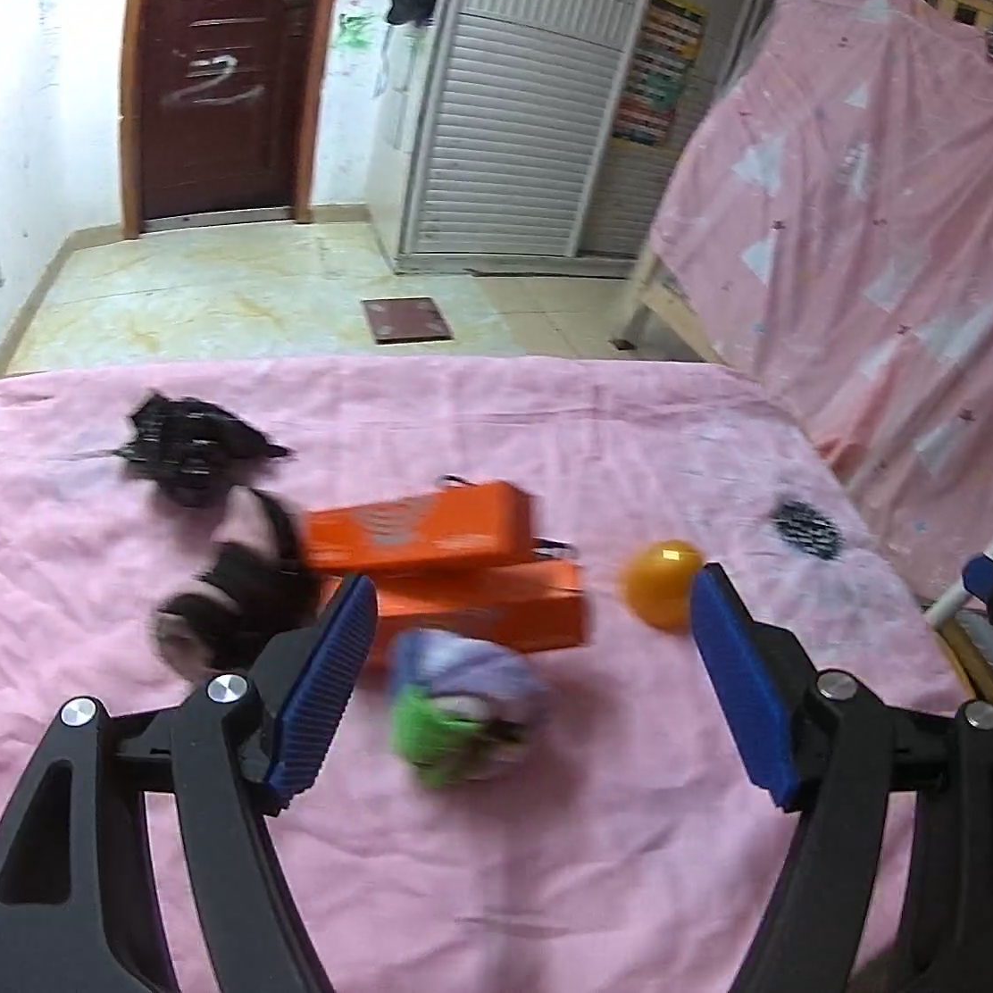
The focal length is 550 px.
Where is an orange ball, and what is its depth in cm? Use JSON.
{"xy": [661, 582], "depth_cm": 23.1}
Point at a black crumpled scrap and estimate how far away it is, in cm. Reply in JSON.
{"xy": [187, 440], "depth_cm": 20.9}
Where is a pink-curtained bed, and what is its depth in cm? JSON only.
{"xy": [972, 234], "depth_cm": 89.2}
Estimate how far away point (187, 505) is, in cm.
21.0
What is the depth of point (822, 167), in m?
1.185
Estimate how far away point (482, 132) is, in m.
1.747
